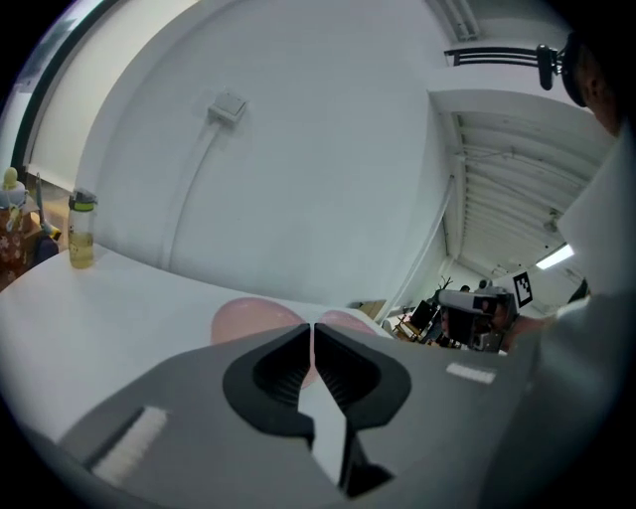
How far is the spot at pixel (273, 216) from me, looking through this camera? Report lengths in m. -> Depth: 0.485 meters.
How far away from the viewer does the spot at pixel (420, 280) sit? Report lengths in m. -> Its depth is about 2.592 meters.
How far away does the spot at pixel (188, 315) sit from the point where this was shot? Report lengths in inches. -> Roughly 10.2 inches from the viewpoint.
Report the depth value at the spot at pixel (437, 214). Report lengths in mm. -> About 1396 millimeters.
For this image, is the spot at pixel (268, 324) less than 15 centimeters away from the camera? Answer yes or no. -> no
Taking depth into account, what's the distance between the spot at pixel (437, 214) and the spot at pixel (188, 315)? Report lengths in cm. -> Roughly 208.7 centimeters.
